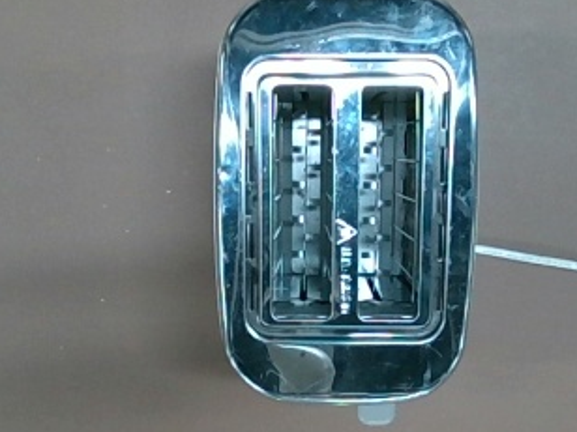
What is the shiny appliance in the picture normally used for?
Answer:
Browning slices of bread
Range to the toaster located at (343, 189)? A rough figure will do.
Answer:
43 cm
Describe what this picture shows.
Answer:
A shiny metal two-slot toaster is seen from above on a plain brownish surface, with a light-coloured cord running off to the right.
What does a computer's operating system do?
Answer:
Manages its hardware and programs
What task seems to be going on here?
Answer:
No task is clearly under way, though the camera is looking straight down at a toaster with empty slots.
